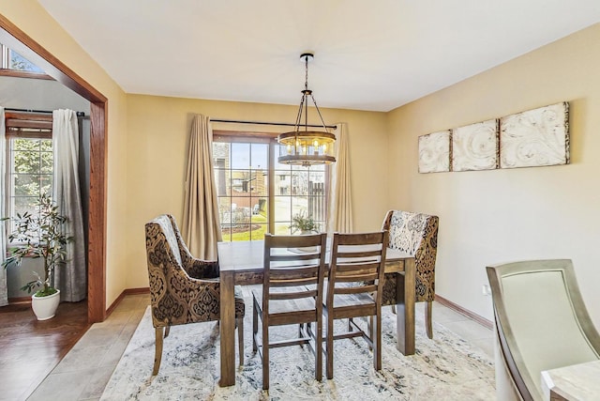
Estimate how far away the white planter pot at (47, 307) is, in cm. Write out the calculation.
Opposite edges: (59, 290), (37, 320)
Real span: about 37.0 cm
Apparent span = sqrt((59 - 37)^2 + (320 - 290)^2) = 37 px
Focal length: about 310 px
Depth = focal length * real span / apparent span = 310 * 37.0 / 37 = 310.0 cm
